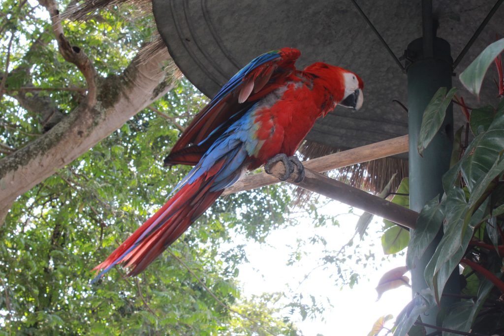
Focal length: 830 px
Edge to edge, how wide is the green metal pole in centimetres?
9cm

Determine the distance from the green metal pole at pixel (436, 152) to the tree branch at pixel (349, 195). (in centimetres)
25cm

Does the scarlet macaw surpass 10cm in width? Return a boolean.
True

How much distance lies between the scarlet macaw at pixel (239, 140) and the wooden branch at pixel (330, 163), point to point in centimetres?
27cm

